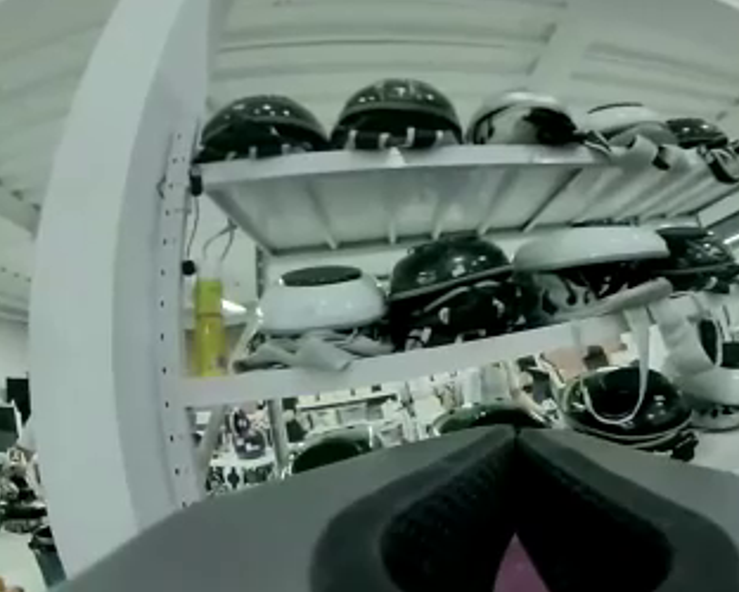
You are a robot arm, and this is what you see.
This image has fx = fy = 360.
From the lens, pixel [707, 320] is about 58.8 centimeters away.
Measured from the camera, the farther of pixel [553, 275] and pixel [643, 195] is pixel [643, 195].
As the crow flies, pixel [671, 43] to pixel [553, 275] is 191.5 centimeters.
